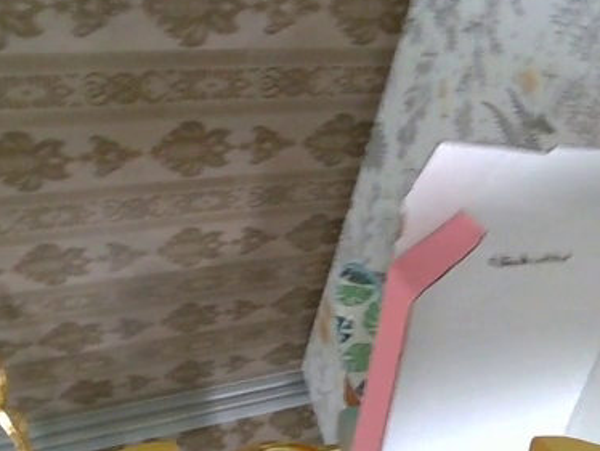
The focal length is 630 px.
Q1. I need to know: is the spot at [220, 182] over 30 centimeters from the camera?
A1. Yep.

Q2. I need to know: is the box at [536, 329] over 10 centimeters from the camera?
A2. Yep.

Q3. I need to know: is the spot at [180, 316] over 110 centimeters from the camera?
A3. Nope.

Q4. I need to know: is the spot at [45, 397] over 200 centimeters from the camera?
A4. Nope.

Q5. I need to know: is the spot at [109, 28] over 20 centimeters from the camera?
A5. Yep.

